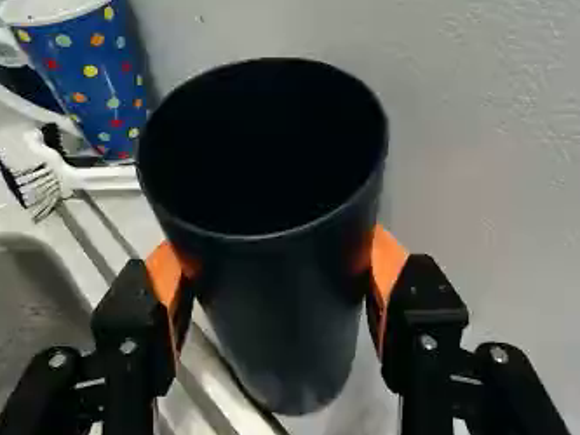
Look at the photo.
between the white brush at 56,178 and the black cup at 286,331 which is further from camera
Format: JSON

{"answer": "white brush"}

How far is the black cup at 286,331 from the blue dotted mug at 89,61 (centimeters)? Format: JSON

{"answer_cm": 26}

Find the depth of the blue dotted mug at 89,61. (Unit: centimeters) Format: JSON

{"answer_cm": 30}

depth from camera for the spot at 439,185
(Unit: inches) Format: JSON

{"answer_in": 7}

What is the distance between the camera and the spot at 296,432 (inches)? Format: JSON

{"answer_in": 9}

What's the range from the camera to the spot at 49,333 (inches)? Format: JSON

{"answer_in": 16}

